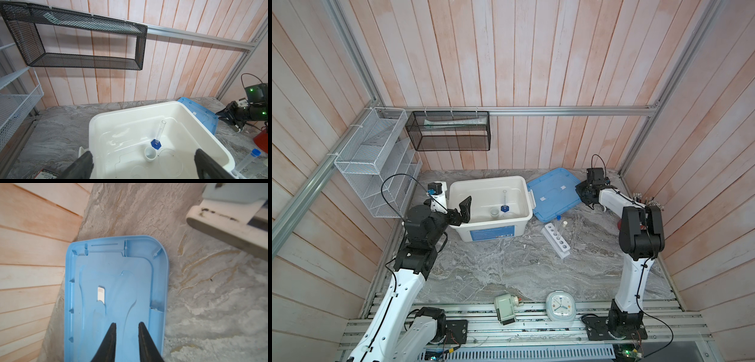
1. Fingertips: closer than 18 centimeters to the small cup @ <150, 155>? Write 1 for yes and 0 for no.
0
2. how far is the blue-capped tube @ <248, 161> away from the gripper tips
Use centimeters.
40.8
